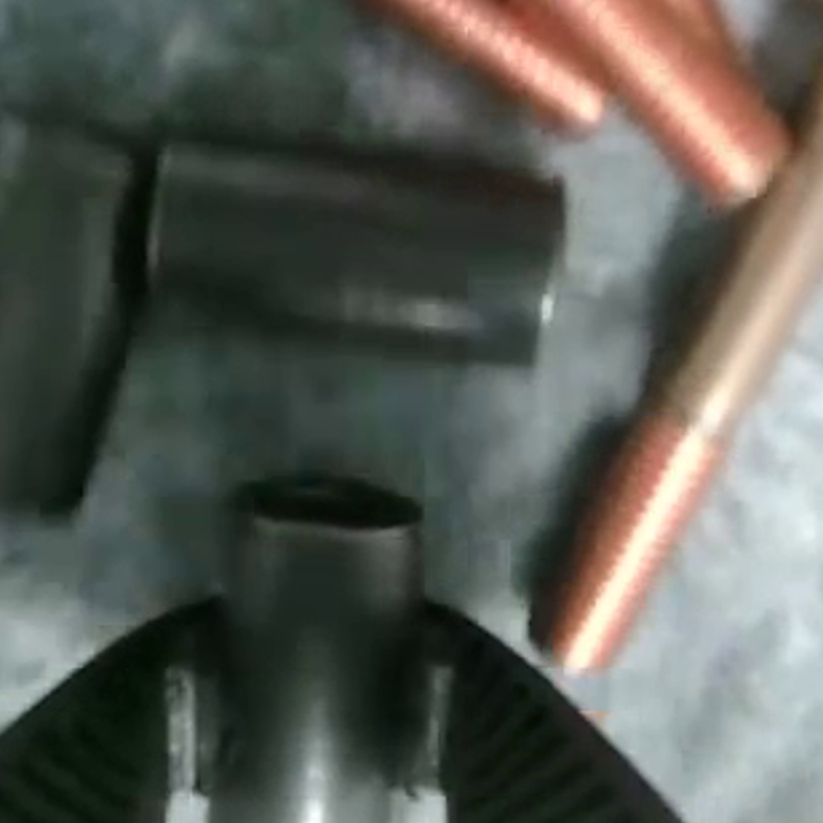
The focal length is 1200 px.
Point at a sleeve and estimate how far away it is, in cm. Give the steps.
Position in the image: (319, 786)
Edge pixels: (214, 677), (411, 693)
Apparent size = √((411 − 214)² + (693 − 677)²) = 198 px
True size ≈ 1.8 cm
Distance = focal length × true size / apparent size = 1200 × 1.8 / 198 = 10.9 cm
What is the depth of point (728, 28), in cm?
10.3
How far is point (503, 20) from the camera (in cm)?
10.1
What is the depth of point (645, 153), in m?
0.11
